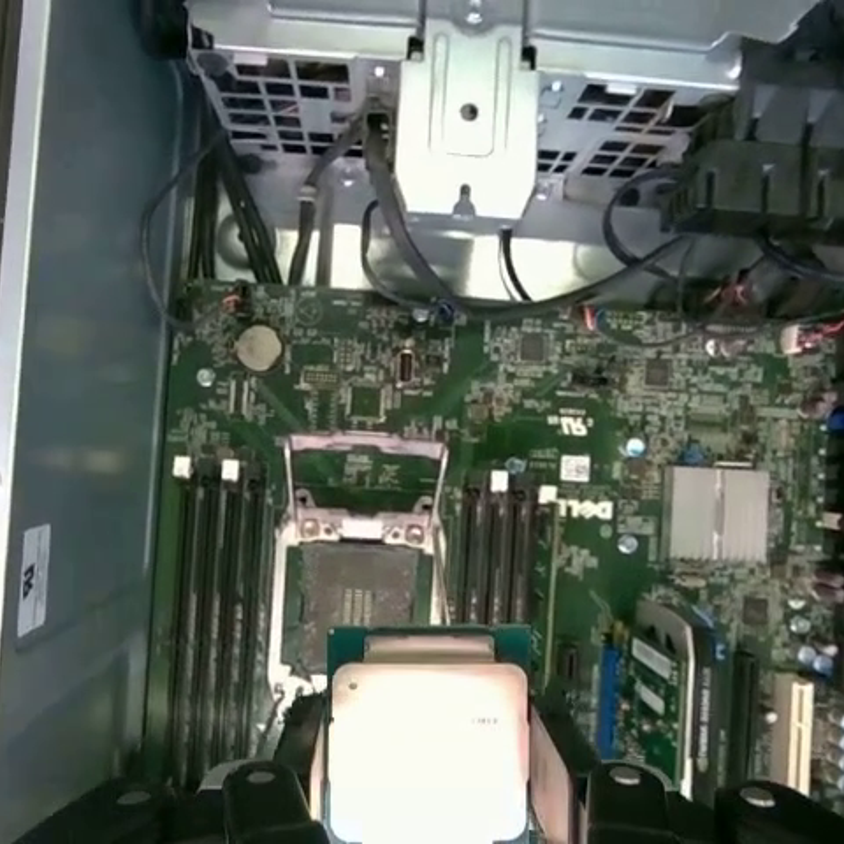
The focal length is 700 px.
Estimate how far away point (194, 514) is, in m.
0.31
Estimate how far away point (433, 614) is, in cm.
31.2
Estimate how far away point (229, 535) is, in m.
0.31
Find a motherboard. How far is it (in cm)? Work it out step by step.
Location: (598, 482)
Opposite edges: (157, 532), (819, 558)
Span in the image = sqrt((819 - 157)**2 + (558 - 532)**2) = 663 px
True span ~ 30.2 cm
Depth = focal length * true span / span in the image = 700 * 30.2 / 663 = 31.9 cm
